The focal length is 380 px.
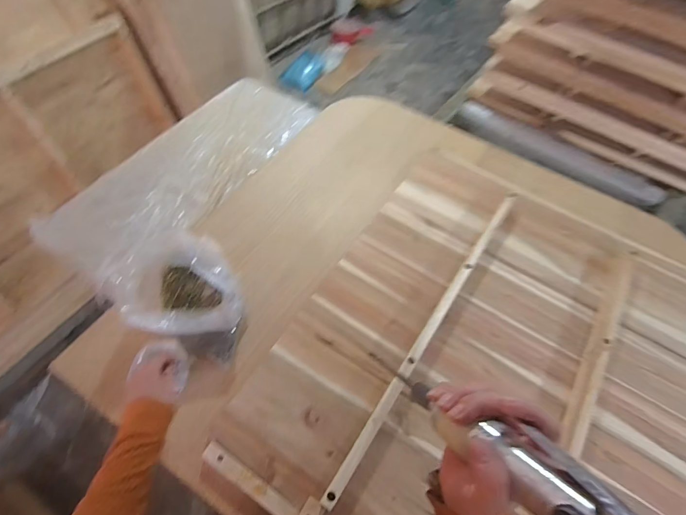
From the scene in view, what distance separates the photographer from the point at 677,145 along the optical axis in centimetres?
108.1

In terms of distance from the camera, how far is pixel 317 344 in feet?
2.256

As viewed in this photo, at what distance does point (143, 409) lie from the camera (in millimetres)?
462

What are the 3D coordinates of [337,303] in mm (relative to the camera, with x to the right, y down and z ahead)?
(-14, 91, 744)

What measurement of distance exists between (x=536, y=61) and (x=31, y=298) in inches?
65.64

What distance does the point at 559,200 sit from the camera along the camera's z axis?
106.8 centimetres

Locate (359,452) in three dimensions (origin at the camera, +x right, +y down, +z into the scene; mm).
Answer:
(22, 290, 562)

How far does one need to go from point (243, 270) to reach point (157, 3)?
1.146 m

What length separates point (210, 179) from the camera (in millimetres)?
965

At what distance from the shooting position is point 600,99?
112.2 cm

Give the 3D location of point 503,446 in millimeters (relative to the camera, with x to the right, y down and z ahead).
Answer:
(113, 136, 281)

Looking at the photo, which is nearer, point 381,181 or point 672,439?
point 672,439

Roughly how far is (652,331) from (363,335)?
0.568 m

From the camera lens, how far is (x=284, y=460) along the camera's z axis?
1.882ft

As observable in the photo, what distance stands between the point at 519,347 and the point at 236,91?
3.601ft

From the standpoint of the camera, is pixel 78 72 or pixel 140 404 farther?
pixel 78 72

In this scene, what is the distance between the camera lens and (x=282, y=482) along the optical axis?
552 millimetres

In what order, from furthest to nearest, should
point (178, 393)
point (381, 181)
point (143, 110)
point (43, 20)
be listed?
point (143, 110), point (43, 20), point (381, 181), point (178, 393)

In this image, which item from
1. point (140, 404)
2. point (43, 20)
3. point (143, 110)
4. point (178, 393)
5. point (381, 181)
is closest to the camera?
point (140, 404)

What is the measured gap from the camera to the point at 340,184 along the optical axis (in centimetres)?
96.7

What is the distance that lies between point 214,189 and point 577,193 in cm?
93.3

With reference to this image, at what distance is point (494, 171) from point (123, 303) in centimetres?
94.3

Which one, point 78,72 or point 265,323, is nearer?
point 265,323
